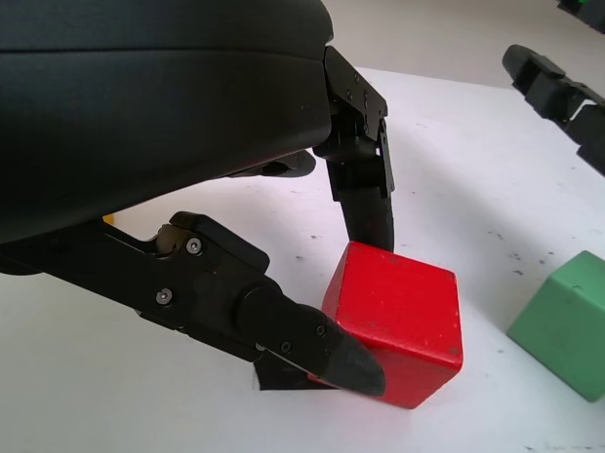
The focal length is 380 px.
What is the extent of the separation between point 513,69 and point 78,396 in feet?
1.12

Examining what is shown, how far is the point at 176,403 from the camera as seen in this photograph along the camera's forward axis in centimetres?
15.0

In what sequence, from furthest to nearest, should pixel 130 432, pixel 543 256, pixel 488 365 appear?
pixel 543 256
pixel 488 365
pixel 130 432

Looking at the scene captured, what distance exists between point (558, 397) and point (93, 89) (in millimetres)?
227

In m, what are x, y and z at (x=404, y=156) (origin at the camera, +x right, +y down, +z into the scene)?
(0.102, -0.070, 0.384)

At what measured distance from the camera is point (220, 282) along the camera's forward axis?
86mm

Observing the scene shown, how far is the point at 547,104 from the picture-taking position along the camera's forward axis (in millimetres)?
257

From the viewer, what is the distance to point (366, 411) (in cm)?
16.2

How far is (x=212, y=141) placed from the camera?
6.0 cm

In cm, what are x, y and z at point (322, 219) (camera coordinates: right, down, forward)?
(1.4, -0.5, 26.9)

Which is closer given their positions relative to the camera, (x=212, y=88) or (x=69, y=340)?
(x=212, y=88)

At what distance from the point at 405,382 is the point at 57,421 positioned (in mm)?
130

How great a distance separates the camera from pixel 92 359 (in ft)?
0.52

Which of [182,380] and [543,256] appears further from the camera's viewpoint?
[543,256]

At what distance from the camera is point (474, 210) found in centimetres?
32.2

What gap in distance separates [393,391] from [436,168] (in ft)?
0.89

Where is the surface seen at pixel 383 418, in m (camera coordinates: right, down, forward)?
(0.034, 0.081, 0.161)

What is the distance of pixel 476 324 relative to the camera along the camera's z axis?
216 mm

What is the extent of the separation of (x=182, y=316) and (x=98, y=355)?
105 millimetres

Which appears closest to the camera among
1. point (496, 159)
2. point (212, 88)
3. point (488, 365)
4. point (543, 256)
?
point (212, 88)

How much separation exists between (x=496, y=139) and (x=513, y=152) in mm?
34

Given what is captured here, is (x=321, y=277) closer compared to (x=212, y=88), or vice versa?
(x=212, y=88)

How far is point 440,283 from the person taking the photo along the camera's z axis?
161mm
